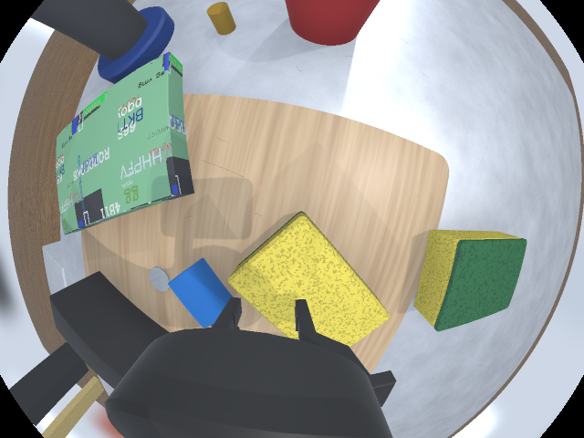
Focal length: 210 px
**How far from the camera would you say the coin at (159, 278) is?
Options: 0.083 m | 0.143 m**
0.143 m

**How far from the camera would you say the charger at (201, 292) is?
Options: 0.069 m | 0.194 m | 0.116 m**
0.116 m

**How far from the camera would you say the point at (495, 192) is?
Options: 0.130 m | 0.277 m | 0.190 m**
0.130 m

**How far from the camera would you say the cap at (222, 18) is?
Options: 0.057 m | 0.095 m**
0.095 m

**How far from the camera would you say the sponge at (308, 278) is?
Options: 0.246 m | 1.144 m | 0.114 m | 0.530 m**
0.114 m

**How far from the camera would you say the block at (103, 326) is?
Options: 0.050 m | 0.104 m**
0.104 m

